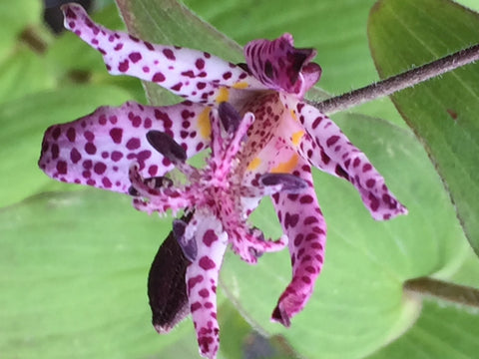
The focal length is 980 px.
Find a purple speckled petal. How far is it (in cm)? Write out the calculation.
Location: (162, 62)
Edge pixels: (66, 26), (263, 88)
Size in the image = sqrt((263 - 66)^2 + (88 - 26)^2) = 207 px
Real size: about 2.7 cm
Distance = focal length * real size / size in the image = 980 * 2.7 / 207 = 12.8 cm
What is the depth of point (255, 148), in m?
0.136
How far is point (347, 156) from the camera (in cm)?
11.9
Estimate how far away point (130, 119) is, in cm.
13.2
